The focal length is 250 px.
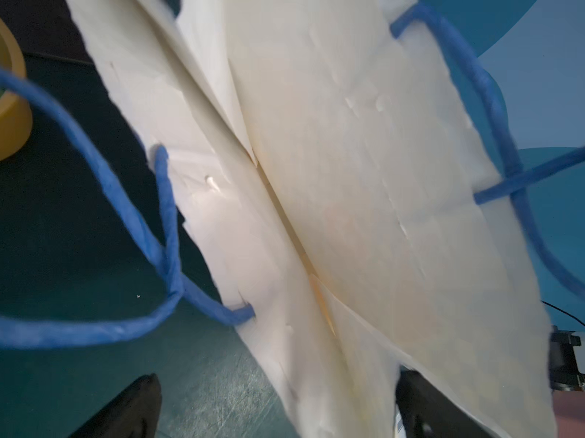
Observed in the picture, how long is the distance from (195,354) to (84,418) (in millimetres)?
86

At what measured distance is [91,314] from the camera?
0.186m

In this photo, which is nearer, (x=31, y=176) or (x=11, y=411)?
(x=11, y=411)

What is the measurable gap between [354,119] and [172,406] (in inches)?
10.04

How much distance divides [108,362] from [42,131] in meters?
0.184

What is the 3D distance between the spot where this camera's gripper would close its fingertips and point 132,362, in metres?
0.174

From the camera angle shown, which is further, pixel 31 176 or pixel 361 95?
pixel 31 176

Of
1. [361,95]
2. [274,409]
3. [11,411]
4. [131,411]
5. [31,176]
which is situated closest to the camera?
[131,411]

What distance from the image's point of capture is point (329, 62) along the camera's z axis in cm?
13.0

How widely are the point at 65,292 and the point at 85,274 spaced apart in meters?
0.018

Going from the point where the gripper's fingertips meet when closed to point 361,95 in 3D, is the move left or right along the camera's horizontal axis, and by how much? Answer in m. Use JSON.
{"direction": "right", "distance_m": 0.039}

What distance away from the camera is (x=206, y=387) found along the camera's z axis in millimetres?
220

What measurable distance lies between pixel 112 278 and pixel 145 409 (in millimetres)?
162

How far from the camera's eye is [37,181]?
0.610 ft

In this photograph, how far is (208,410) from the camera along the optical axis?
217mm

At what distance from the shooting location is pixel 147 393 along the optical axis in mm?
78

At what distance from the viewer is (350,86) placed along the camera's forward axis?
0.430 ft

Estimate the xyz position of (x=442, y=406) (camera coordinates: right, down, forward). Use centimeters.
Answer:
(4.3, 5.0, 6.9)

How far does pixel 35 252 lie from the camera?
176mm

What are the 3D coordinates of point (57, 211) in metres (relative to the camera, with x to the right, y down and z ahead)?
(-0.189, -0.006, 0.189)

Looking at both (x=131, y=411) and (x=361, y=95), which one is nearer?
(x=131, y=411)

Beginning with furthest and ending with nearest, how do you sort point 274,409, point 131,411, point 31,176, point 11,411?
1. point 274,409
2. point 31,176
3. point 11,411
4. point 131,411

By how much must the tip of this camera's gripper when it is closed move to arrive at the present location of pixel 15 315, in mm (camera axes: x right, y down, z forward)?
(-195, 9, 71)

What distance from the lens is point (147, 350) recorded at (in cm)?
20.1

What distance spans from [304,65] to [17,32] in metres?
0.248

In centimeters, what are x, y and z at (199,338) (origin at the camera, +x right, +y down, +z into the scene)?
(-8.9, 10.8, 22.6)

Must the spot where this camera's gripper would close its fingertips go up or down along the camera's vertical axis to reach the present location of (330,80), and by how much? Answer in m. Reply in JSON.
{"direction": "up", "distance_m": 0.124}
